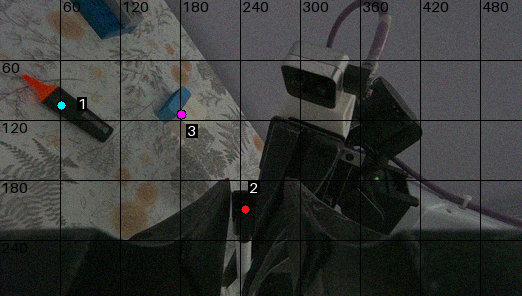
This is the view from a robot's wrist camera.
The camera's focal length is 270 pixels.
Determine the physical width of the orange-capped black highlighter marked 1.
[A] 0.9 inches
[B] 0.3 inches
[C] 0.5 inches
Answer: A
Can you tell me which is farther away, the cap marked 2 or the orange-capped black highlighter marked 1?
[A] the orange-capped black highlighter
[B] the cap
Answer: A
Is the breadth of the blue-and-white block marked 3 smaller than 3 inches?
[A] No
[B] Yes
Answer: B
